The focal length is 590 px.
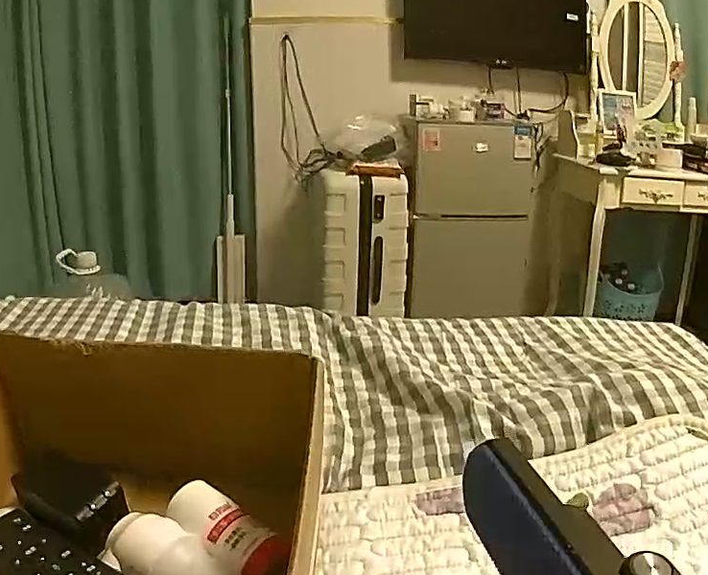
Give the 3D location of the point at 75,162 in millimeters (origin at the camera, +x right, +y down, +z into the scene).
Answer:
(-1102, -506, 2143)

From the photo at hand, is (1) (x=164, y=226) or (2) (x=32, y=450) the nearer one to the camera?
(2) (x=32, y=450)

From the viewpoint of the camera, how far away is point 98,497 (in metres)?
0.305

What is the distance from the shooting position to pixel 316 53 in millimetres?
2063

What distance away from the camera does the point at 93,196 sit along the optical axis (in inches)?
86.51

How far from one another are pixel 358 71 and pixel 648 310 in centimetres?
137.4

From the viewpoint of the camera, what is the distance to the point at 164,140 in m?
2.126

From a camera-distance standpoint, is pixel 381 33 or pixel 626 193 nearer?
pixel 626 193

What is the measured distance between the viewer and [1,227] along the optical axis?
188.0cm

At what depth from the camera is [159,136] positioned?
2.118 meters

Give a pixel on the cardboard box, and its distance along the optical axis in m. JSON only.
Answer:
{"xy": [126, 399], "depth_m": 0.353}

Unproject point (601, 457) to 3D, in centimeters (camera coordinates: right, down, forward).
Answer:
(18.0, 11.8, 38.3)

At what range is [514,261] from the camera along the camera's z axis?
77.59 inches

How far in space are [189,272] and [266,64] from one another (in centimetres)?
89.2

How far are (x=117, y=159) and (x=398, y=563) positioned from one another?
2.170 meters

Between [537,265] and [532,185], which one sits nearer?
[532,185]

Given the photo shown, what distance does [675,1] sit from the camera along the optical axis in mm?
1978

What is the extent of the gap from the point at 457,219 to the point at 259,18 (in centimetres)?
102.9

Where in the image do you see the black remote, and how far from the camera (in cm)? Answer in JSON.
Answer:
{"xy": [68, 571], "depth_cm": 25.6}
